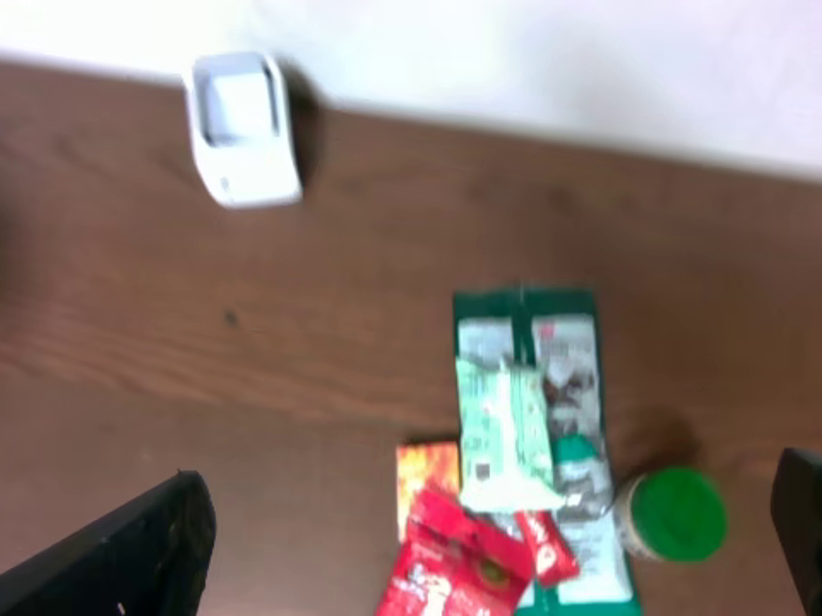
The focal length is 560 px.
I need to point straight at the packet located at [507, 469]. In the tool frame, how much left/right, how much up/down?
right 2.2 cm, down 23.5 cm
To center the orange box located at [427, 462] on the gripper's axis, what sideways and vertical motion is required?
left 4.4 cm, down 23.9 cm
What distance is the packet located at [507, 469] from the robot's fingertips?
36.7 cm
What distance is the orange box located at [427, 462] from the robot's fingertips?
38.1 cm
